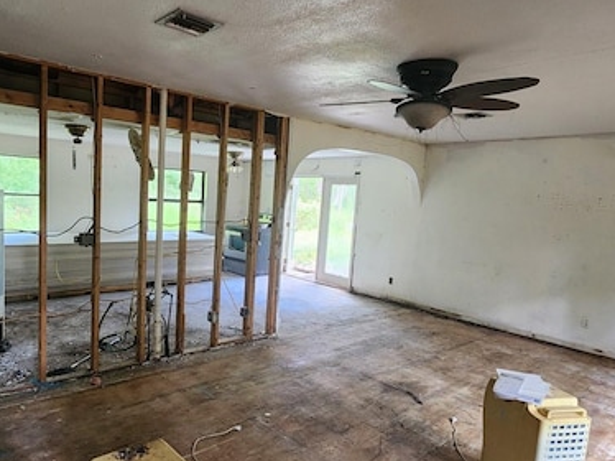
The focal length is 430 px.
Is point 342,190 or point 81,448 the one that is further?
point 342,190

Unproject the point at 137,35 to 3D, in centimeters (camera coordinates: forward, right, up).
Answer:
(241, -102, 115)

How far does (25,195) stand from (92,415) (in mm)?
4367

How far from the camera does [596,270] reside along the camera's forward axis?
5.60 meters

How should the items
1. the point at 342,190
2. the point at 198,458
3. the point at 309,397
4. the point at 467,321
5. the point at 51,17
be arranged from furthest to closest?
the point at 342,190
the point at 467,321
the point at 309,397
the point at 198,458
the point at 51,17

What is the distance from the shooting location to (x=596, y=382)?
4.74m

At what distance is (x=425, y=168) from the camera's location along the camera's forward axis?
6955mm

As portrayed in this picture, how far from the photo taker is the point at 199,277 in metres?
7.17

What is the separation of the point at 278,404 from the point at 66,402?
5.37 ft

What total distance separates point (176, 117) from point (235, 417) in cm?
267

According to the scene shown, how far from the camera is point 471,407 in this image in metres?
3.77

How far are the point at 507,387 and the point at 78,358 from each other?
3.42m

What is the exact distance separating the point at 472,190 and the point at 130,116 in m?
4.81

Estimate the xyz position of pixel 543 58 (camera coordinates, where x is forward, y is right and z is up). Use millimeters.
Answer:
(2863, 1353, 1020)

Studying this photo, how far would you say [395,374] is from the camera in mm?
4301

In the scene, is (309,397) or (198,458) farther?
(309,397)

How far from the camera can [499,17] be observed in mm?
2255

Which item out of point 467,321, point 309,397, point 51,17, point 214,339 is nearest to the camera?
point 51,17

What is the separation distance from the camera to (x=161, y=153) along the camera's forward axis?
11.7ft

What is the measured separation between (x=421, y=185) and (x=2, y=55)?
18.7ft

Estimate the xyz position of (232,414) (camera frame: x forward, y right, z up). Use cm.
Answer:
(316, -58, -137)

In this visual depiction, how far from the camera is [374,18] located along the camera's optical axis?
225 centimetres
